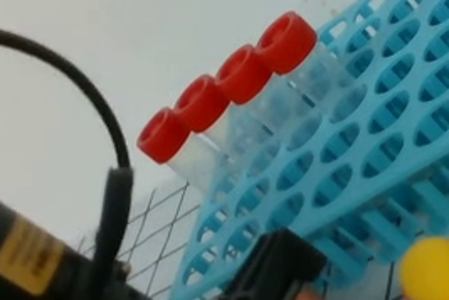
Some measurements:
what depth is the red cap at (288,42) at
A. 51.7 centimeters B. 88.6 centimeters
A. 51.7 centimeters
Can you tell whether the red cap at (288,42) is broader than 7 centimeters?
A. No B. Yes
A. No
